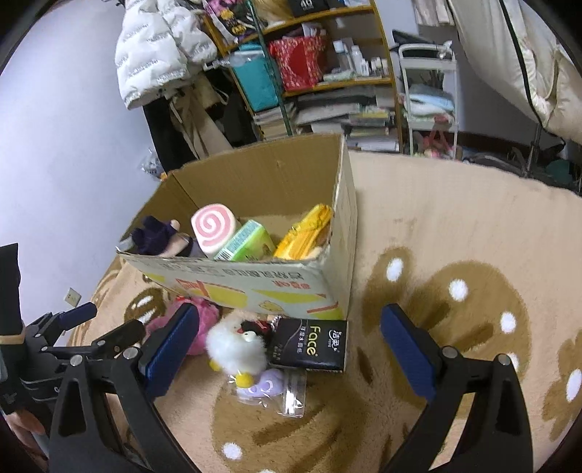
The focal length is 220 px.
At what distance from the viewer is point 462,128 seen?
0.818 m

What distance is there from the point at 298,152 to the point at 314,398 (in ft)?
0.780

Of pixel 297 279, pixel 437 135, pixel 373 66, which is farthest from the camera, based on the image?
pixel 437 135

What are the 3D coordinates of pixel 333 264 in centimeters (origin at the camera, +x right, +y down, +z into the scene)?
(2.5, 1.4, 13.1)

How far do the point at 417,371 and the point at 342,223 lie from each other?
4.27 inches

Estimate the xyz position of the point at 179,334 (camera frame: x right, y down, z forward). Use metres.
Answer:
(-0.048, 0.041, 0.083)

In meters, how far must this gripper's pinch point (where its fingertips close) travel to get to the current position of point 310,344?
0.069

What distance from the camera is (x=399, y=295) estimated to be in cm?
19.2

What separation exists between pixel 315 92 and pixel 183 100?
0.622m

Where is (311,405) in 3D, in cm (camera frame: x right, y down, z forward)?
(1.9, 14.4, 15.8)

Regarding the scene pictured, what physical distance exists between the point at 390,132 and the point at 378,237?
0.840 meters

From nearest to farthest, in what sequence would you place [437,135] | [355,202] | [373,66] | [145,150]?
[355,202]
[373,66]
[437,135]
[145,150]

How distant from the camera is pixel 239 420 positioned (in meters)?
0.164

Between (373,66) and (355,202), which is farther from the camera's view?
(373,66)

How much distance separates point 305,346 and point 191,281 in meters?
0.119

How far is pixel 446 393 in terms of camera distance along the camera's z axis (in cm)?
4.4

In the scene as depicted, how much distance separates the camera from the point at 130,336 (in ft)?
0.439

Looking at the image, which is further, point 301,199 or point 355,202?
point 301,199

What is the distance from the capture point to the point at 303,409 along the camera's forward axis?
0.514 ft

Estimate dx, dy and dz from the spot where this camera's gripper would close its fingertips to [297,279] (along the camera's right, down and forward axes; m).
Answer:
(0.003, -0.014, 0.004)

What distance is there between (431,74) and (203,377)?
1137 mm

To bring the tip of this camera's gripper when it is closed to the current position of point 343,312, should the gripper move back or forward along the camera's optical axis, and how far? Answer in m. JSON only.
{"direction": "forward", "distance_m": 0.053}

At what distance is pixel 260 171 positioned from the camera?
0.252m

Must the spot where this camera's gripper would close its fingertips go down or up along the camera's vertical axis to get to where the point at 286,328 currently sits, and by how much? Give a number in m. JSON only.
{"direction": "down", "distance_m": 0.041}

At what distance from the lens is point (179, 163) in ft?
3.305

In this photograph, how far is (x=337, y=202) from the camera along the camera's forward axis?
136mm
